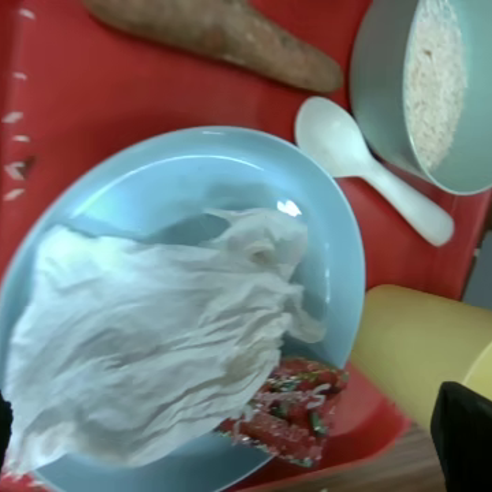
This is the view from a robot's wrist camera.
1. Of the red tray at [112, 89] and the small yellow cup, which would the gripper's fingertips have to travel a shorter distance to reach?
the red tray
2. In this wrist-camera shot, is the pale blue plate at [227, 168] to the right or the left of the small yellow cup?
left
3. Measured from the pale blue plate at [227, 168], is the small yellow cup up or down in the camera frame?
down
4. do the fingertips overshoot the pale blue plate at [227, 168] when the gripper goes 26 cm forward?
yes
